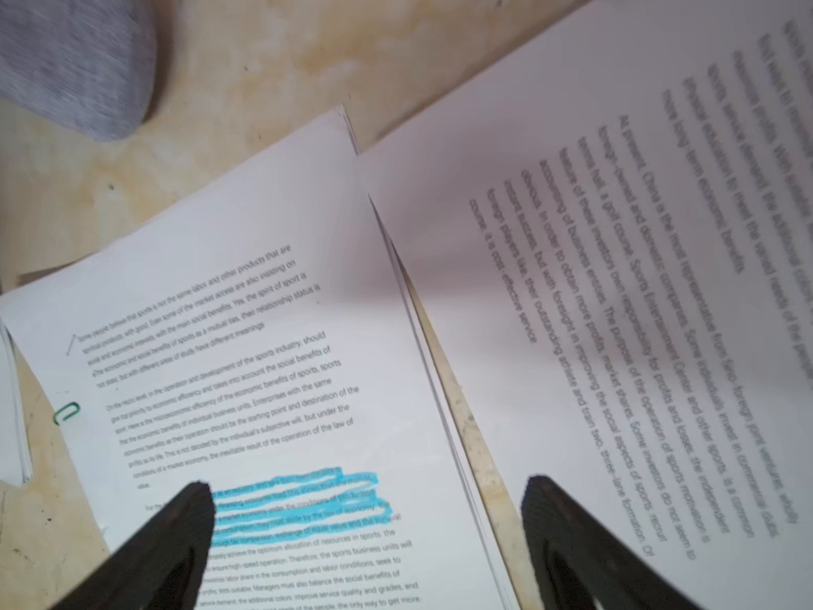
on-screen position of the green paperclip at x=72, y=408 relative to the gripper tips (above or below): Above.
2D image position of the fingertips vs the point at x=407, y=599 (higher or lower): Higher.
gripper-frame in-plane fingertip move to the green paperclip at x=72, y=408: Left: 17.6 cm and down: 5.5 cm.
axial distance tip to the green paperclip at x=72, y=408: 9.9 cm.
